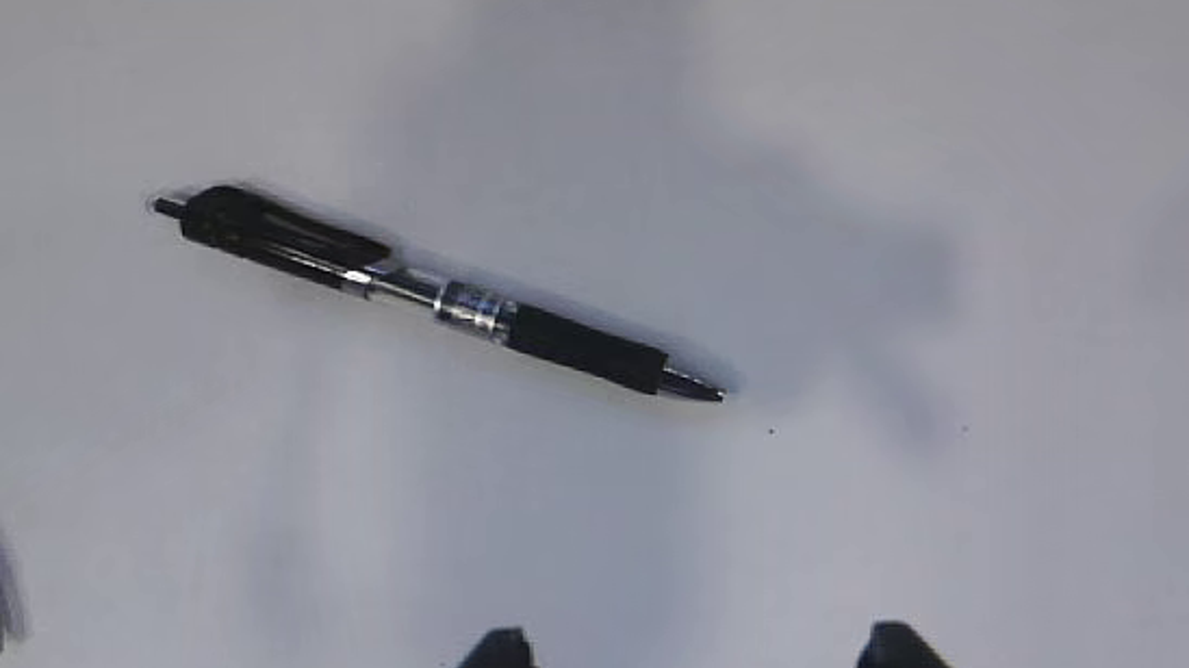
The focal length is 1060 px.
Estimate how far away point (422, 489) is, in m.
0.27
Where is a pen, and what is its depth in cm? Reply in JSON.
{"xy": [233, 220], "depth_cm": 26.2}
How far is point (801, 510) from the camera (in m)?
0.27
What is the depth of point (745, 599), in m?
0.27
